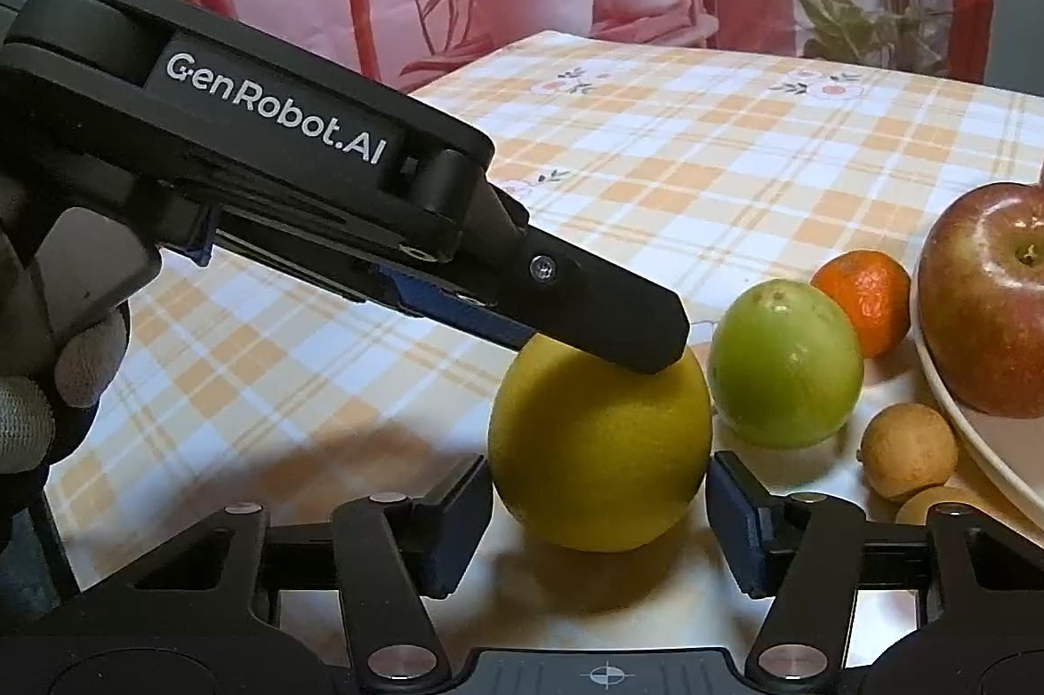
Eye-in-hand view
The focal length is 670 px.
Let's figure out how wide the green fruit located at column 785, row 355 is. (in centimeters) about 4.4 cm
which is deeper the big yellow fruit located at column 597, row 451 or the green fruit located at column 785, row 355 the green fruit
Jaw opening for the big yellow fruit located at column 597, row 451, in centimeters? about 4.6 cm
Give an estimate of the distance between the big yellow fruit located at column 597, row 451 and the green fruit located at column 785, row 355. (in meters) about 0.068 m
